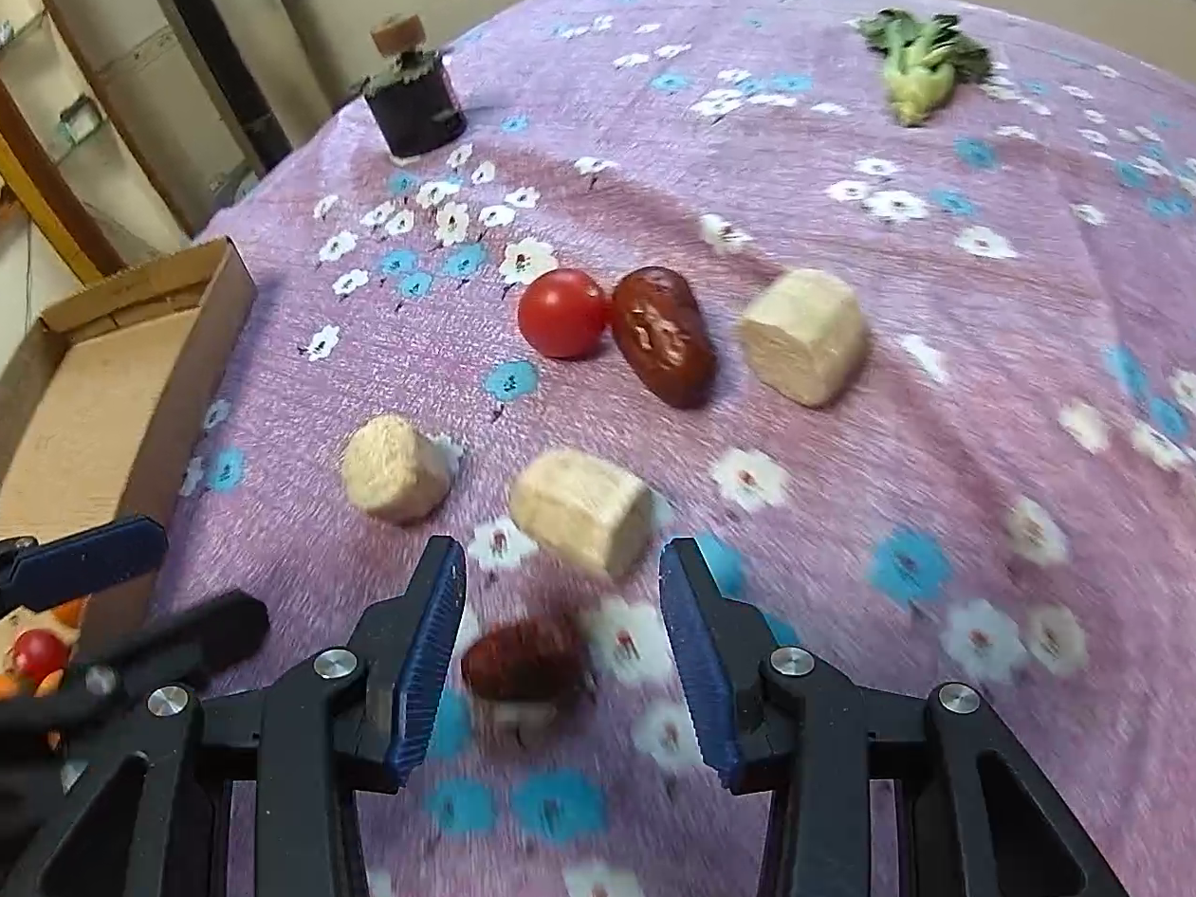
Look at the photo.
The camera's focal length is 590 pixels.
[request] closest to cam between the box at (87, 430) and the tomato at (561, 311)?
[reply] the tomato
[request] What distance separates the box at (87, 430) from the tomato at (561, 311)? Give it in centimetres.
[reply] 28.4 cm
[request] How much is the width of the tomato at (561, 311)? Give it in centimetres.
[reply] 3.1 cm
